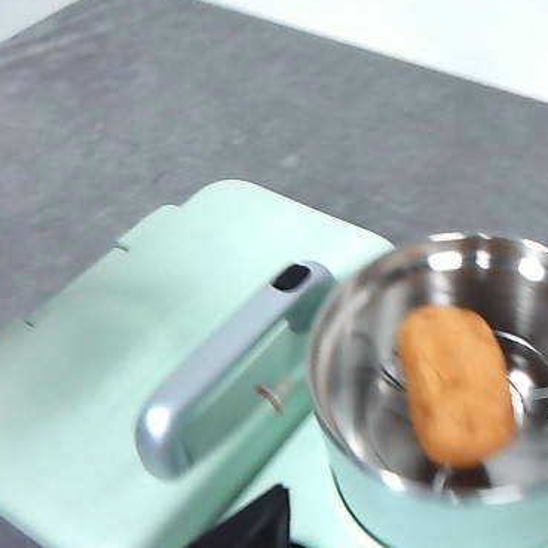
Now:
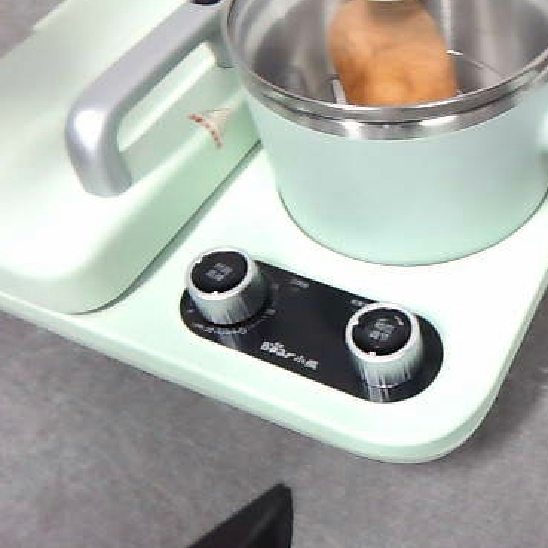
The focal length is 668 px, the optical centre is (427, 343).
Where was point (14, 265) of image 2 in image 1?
[67, 543]
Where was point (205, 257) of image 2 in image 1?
out of view
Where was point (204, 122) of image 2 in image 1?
[268, 395]
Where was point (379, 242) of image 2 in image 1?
out of view
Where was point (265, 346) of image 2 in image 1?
out of view
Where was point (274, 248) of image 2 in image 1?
[318, 532]
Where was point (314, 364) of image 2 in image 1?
out of view
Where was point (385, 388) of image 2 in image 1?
out of view
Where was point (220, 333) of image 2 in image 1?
out of view
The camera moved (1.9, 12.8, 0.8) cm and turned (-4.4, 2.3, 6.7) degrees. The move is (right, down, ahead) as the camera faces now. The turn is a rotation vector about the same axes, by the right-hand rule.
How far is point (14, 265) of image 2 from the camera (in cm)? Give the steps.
Match in image 1: (67, 543)
Lens distortion: small
Without the rotation = (67, 543) rotated by (4.4, -2.3, -6.7) degrees = (63, 534)
Shift in y = 534 − 265 = 269 px
Pixels from centre = 534 − 343 = 191 px
Depth = (focal length × move down − pixels from centre × move ahead) ÷ shift = (668 × 12.8 − 191 × 0.8) ÷ 269 = (8550.4 − 152.8) ÷ 269 = 8397.6 ÷ 269 = 31.2 cm
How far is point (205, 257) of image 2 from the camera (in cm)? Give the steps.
Match in image 1: out of view, so can't triangulate
Depth ≈ 31.9 cm
